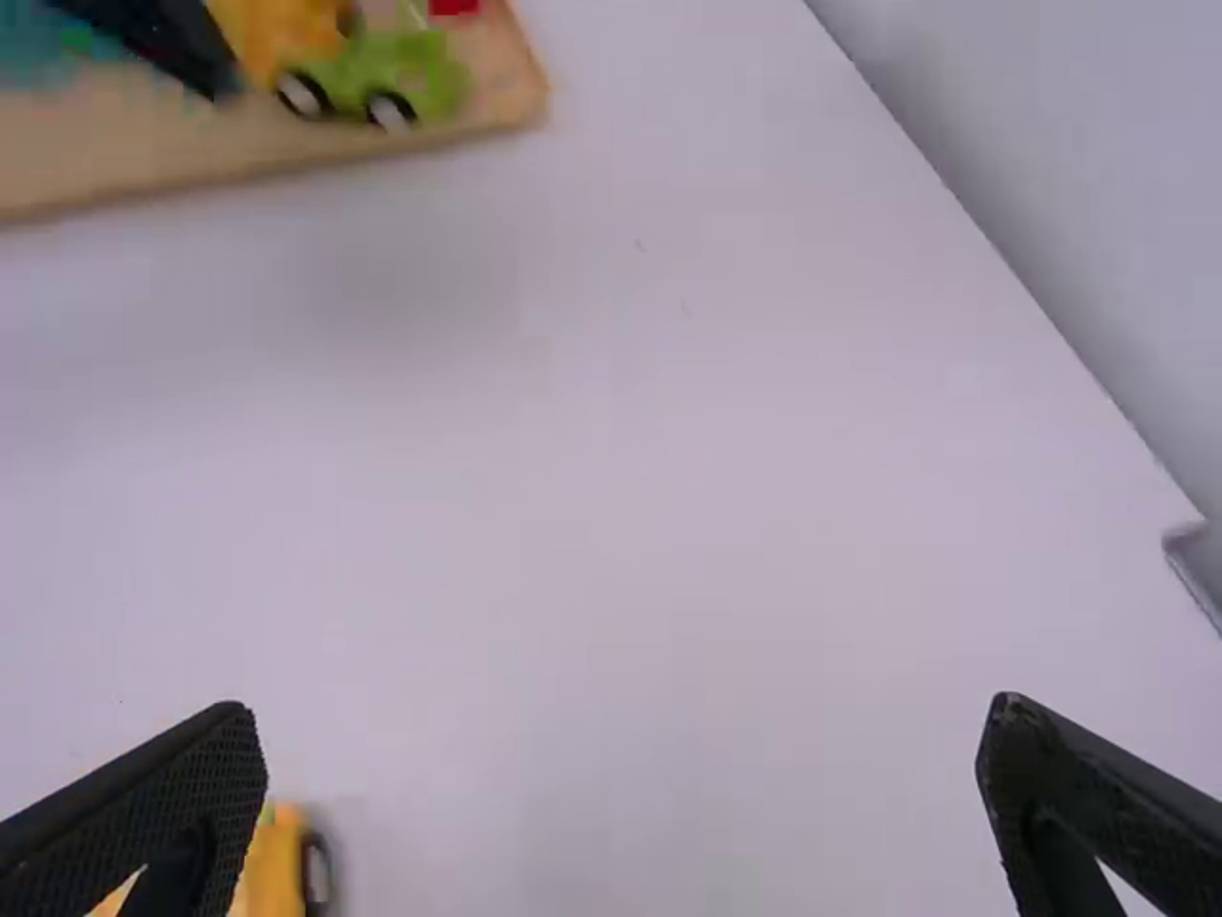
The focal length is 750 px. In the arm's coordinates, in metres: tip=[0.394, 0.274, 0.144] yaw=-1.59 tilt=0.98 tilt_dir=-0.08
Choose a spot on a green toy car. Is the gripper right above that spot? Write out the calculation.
Green toy car: at (382, 77)
Where the gripper would land: (575, 837)
Offset right in the image ≈ -0.106 m
Offset up in the image ≈ 0.341 m
Image right, in the arm's axes = (cos(yaw), sin(yaw)) = (cos(-1.59), sin(-1.59)) = (-0.019, -1.000)
Image up, in the arm's axes = (-sin(yaw), cos(yaw)) = (1.000, -0.019)
Move = offset right × image right + offset up × image up = -0.106 × (-0.019, -1.000) + 0.341 × (1.000, -0.019) = (0.343, 0.100) m
Target = tip + move = (0.394, 0.274) + (0.343, 0.100) = (0.737, 0.374) m
Length of the move = √(0.343² + 0.100²) = 0.357 m
Lined up (within 0.02 m)? 0.357 ≥ 0.02, so no
